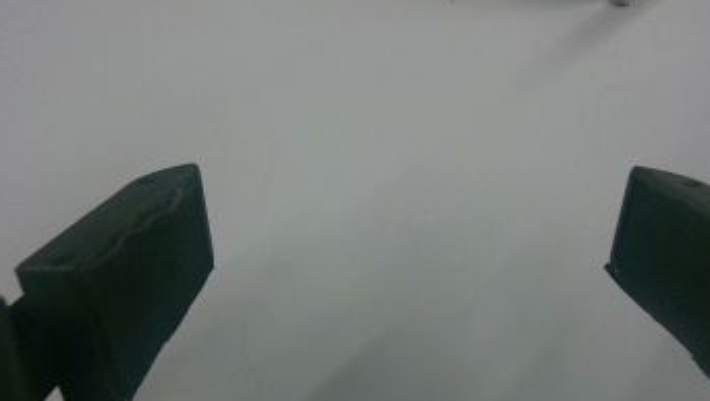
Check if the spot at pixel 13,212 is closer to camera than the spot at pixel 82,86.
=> yes
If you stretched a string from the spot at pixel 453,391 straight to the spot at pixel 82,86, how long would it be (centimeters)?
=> roughly 21.8 centimeters
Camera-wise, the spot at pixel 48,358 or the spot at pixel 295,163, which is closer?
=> the spot at pixel 48,358
